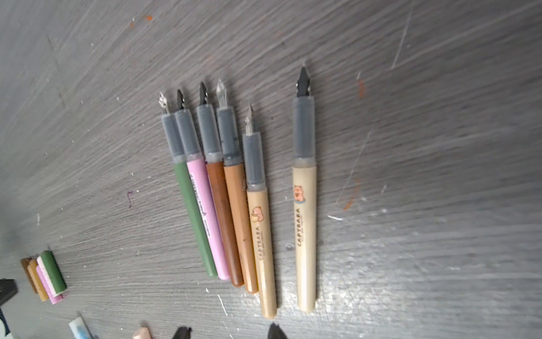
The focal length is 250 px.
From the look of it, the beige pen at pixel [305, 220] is 0.135 m from the camera.
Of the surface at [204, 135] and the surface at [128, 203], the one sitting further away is the surface at [128, 203].
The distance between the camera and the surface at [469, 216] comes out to 0.118 m.
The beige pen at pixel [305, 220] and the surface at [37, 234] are 0.402 m apart.
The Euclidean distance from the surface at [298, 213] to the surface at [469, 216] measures 0.070 m.
